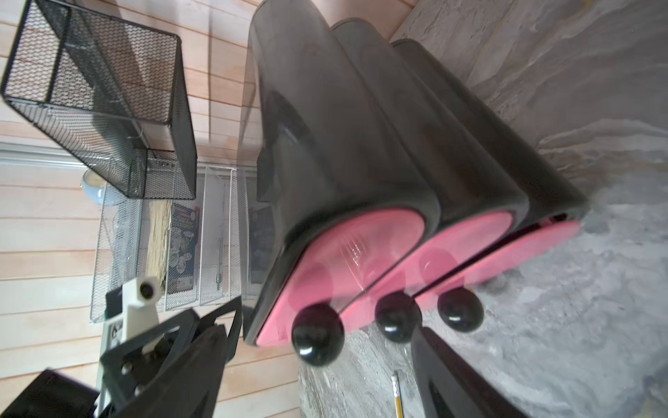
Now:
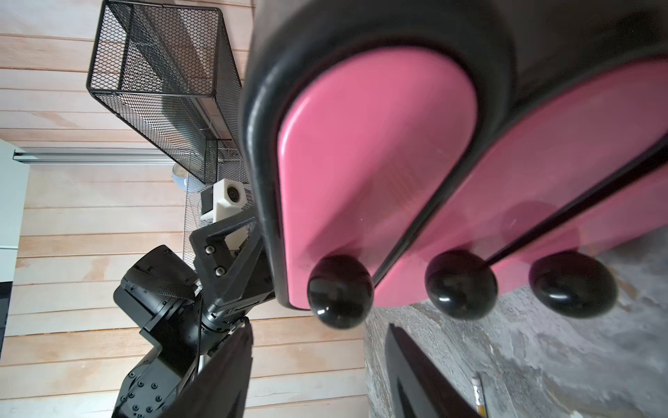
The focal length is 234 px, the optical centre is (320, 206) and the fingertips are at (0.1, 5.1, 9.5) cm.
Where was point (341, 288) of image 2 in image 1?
[322, 331]
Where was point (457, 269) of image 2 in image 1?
[394, 308]
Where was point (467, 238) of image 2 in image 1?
[402, 284]
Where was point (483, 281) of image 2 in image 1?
[413, 315]
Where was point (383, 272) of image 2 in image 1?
[344, 309]
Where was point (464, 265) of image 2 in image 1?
[402, 305]
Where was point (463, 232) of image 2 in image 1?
[401, 281]
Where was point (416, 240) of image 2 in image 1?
[371, 288]
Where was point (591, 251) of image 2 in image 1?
[469, 286]
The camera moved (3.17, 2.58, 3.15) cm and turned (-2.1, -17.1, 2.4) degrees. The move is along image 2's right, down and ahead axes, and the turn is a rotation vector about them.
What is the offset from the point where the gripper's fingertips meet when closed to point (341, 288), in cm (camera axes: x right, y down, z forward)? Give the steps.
Same point in image 1: (322, 331)
Lens distortion: small
With the camera's turn undone = (322, 331) rotated by (2.1, 17.1, -2.4) degrees = (399, 325)
Shift in x = 399 - 341 = 58 px
Pixels from centre = 399 - 320 = 79 px
Depth = (focal length * move right - pixels from centre * move ahead) / shift = (234 * 3.17 - 79 * 3.15) / 58 = (741.78 - 248.85) / 58 = 492.93 / 58 = 8.5 cm
Right of the camera ~ 0.8 cm
Down from the camera ~ 2.8 cm
From the fingertips = (right, down, depth) - fingertips = (0.8, 2.8, 8.5) - (0.1, 5.1, 9.5) = (0.7, -2.3, -1.0) cm
Would closing now pinch that exact spot? no
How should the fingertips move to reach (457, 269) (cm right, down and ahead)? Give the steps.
Same point in image 1: (394, 308)
Lens distortion: small, but non-square pixels can throw off triangulation
Estimated depth ~ 9.7 cm
Right of the camera = (x - centre x) * depth / focal length = (457 - 320) * 9.7 / 234 = 5.7 cm
Down from the camera = (y - centre y) * depth / focal length = (269 - 206) * 9.7 / 234 = 2.6 cm
From the fingertips = (right, down, depth) - fingertips = (5.7, 2.6, 9.7) - (0.1, 5.1, 9.5) = (5.6, -2.5, 0.2) cm
Would closing now pinch that exact spot? no
